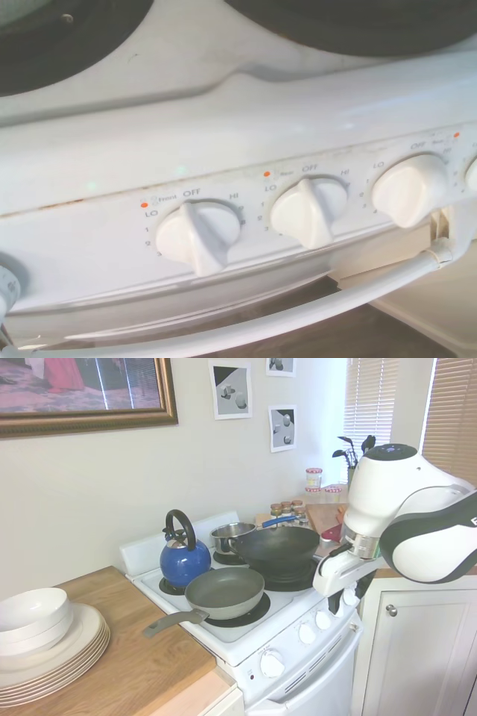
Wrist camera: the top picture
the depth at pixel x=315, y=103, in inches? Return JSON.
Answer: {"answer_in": 9.1}
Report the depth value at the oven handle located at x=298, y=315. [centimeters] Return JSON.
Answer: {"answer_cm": 34.3}
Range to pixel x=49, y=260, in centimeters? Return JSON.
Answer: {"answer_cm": 25.2}
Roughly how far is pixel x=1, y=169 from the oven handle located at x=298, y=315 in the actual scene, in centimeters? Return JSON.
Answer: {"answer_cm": 23.3}
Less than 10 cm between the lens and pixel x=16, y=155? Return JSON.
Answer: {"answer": false}
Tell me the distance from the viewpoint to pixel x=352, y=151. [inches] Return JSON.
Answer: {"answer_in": 10.2}
